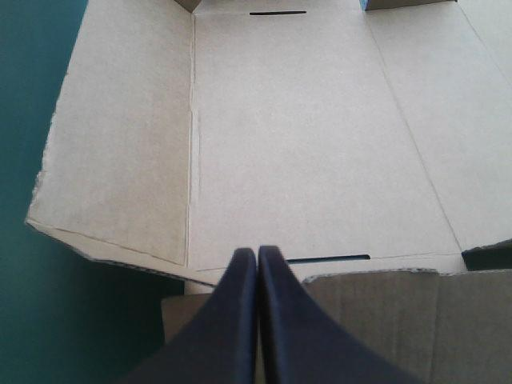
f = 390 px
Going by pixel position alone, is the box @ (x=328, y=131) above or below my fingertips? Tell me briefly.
The box @ (x=328, y=131) appears above the fingertips in the photo.
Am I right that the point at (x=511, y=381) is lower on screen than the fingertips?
Yes.
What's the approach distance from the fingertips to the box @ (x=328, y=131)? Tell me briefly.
Around 21.6 centimeters forward.
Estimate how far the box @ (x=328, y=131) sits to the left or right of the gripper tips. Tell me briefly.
For the box @ (x=328, y=131): 6.2 centimeters to the right.
